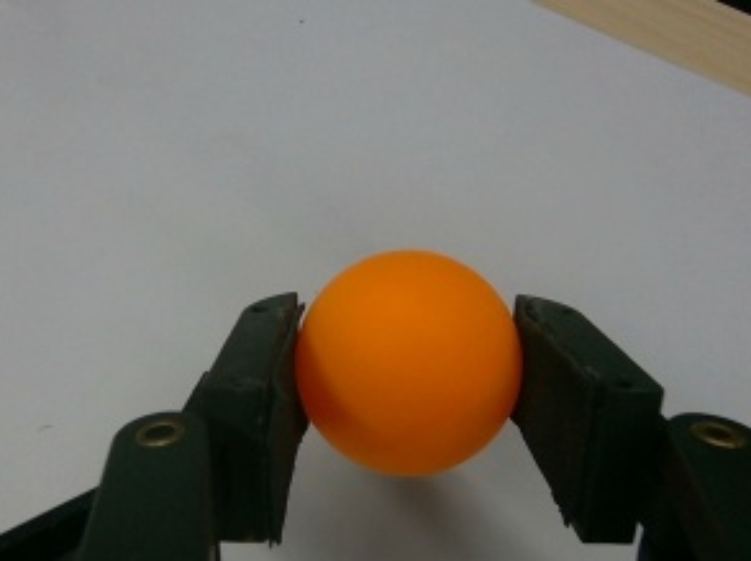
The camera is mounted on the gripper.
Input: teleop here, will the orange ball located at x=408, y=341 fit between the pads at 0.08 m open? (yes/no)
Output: Yes.
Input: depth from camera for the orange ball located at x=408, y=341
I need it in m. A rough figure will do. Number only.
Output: 0.07
